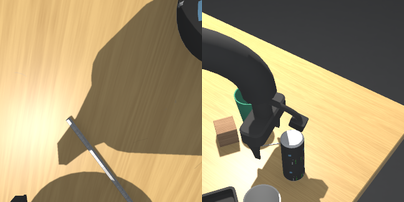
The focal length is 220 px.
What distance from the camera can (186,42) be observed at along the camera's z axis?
99 mm

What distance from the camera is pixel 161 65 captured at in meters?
0.114

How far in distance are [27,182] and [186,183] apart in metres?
0.099

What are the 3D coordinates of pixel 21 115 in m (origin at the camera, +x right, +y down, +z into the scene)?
(-0.046, 0.009, 0.130)

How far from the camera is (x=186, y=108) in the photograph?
0.119 meters

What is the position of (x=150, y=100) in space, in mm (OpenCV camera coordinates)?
(27, 0, 120)

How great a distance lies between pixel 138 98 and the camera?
0.120 meters

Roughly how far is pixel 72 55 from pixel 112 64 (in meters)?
0.022

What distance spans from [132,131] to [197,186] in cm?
5.3

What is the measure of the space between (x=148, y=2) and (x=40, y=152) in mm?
102

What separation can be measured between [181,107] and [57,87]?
0.223ft

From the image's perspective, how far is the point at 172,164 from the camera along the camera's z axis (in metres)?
0.130

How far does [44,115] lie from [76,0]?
6.4cm

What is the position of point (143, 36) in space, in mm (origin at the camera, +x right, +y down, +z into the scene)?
(21, -32, 111)

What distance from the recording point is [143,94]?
11.9cm

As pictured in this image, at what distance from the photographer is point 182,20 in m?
0.094

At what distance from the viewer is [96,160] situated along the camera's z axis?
0.130 metres

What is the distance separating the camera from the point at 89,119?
0.415ft
